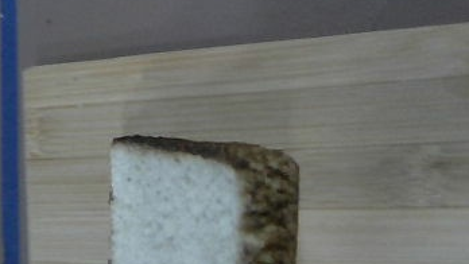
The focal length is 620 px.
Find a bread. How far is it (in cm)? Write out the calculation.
Pixel: (202, 212)
Edge pixels: (113, 251), (296, 255)
Span in pixels = sqrt((296 - 113)^2 + (255 - 251)^2) = 183 px
True span: about 5.1 cm
Depth = focal length * true span / span in pixels = 620 * 5.1 / 183 = 17.3 cm
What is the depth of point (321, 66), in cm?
24.6
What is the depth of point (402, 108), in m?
0.234
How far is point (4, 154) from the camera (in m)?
0.308
